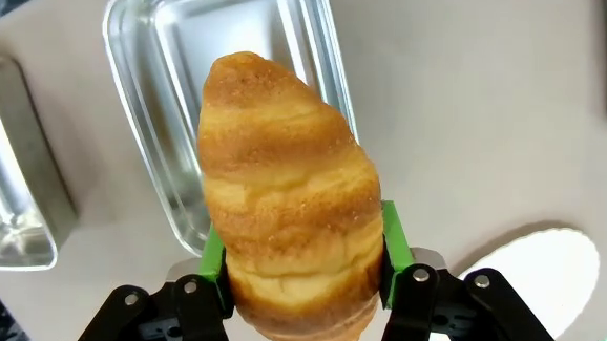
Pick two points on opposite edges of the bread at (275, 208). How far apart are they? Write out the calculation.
True size ≈ 5.3 cm
Edges: (210, 218), (380, 194)
Size in the image = √((380 − 210)² + (218 − 194)²) = 172 px
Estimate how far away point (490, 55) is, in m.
0.244
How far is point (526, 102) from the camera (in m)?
0.253
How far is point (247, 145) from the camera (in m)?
0.105
